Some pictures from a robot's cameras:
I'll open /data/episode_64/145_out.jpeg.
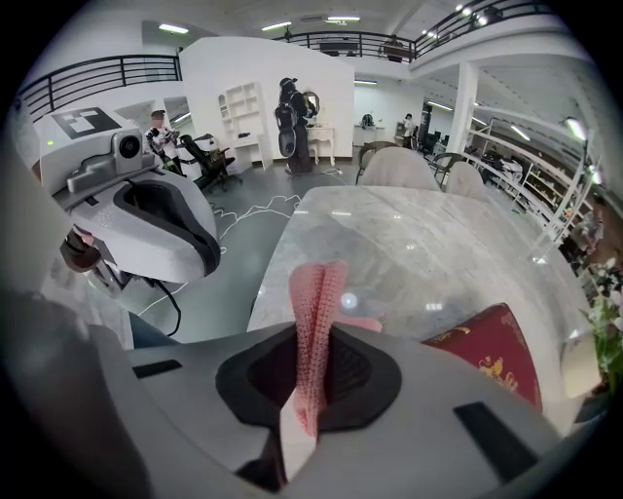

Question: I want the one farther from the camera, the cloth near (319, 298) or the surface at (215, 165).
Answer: the surface at (215, 165)

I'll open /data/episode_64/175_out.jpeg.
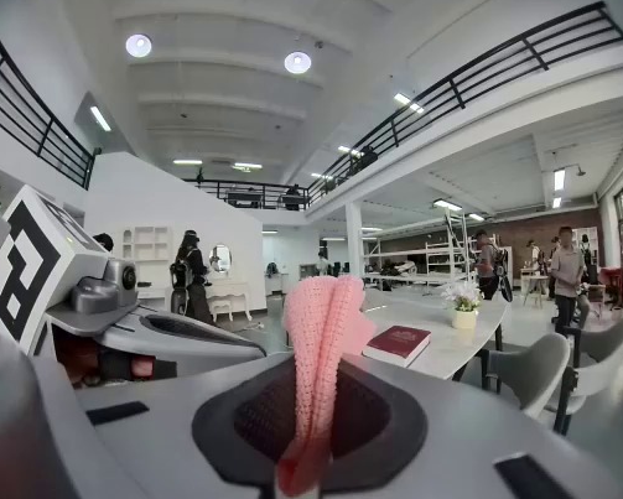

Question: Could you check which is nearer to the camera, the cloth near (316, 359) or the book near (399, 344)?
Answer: the cloth

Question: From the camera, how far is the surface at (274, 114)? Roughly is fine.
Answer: about 4.68m

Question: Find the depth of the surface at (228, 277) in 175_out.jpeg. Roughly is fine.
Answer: about 3.67m

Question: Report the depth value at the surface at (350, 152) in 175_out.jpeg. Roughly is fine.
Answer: about 4.07m

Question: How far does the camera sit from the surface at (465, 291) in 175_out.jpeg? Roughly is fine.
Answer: about 0.62m

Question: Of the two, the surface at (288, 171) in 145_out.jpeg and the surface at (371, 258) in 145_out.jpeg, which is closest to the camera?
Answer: the surface at (371, 258) in 145_out.jpeg

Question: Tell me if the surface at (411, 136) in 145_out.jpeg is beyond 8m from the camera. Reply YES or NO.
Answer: NO

